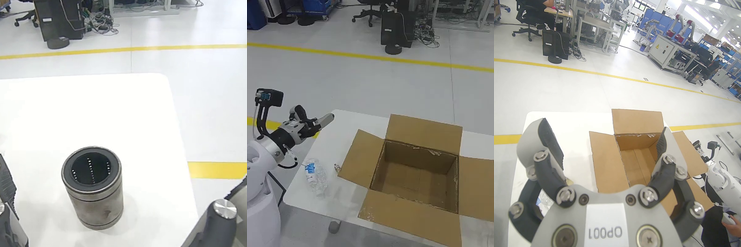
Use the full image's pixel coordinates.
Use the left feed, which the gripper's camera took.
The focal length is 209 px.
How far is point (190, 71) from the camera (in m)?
1.609
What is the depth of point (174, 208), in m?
0.215
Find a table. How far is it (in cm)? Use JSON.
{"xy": [73, 109], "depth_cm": 35.9}
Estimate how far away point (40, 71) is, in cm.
192.3
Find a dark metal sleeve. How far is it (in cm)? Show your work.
Position in the image: (92, 188)
Endpoints: (66, 189), (122, 186)
Apparent size = √((122 - 66)² + (189 - 186)²) = 56 px
Real size ≈ 4.6 cm
Distance = focal length × real size / apparent size = 209 × 4.6 / 56 = 17.2 cm
